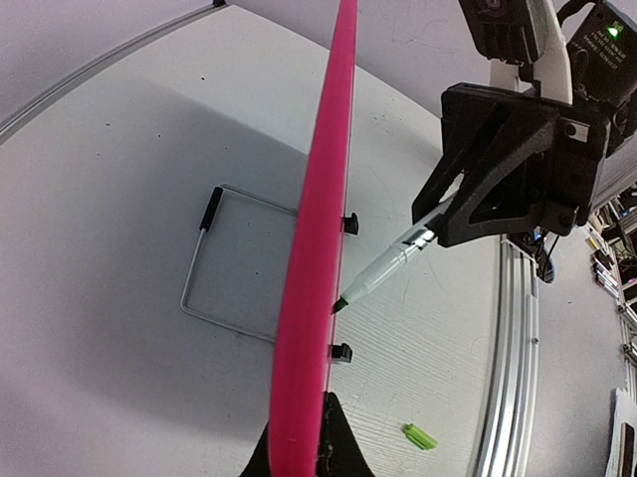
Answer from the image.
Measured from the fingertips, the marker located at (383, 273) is 54 mm away.
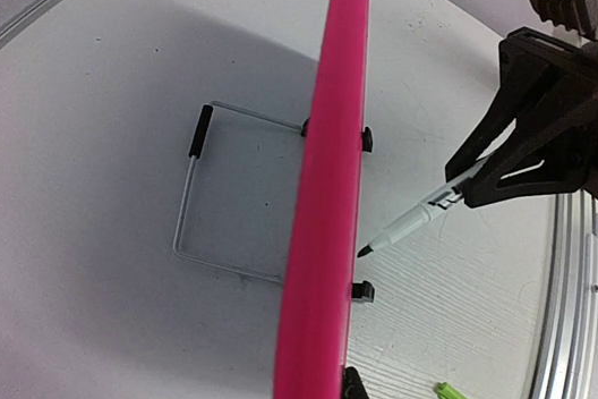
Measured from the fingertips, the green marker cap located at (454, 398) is 280 mm away.
